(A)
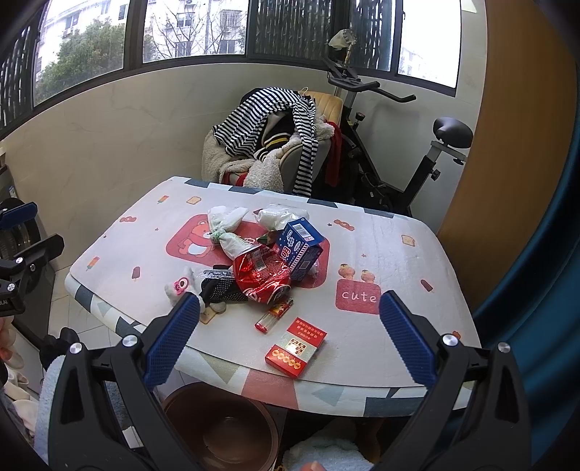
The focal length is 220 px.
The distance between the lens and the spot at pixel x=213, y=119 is 111.0 cm.
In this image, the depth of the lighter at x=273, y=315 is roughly 36.1 cm.
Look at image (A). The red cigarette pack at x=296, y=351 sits 29.3 cm from the camera.
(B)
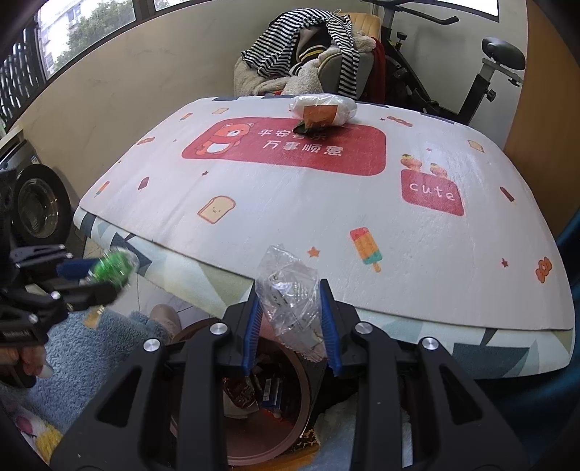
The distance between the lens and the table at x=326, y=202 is 26.0 cm.
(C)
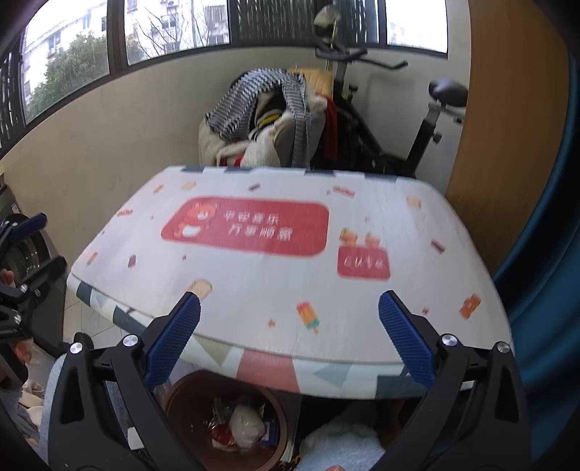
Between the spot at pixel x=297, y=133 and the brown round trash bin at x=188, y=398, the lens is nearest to the brown round trash bin at x=188, y=398.
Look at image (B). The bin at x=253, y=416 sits 39.8 cm from the camera.
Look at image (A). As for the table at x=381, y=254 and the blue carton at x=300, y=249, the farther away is the table.
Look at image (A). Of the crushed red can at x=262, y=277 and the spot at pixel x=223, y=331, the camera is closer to the spot at pixel x=223, y=331.
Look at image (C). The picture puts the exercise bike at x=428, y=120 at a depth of 73.5 cm.
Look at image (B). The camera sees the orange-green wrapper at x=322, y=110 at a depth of 30.8 cm.
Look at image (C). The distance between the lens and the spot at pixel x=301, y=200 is 54.0 cm.
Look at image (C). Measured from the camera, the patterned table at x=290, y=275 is 36.8 cm away.
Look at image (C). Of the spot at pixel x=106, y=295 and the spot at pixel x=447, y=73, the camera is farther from the spot at pixel x=447, y=73.
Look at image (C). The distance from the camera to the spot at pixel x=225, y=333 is 28.9 cm.
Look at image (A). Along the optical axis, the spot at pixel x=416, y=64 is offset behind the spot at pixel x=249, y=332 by 62.5 cm.
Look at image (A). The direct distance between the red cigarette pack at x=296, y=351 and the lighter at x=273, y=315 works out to 8.3 cm.
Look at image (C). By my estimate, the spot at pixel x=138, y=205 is 57.0 cm from the camera.
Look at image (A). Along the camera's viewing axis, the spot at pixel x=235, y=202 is 66.8 cm out.
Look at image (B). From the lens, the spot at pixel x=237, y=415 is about 38.1 cm away.
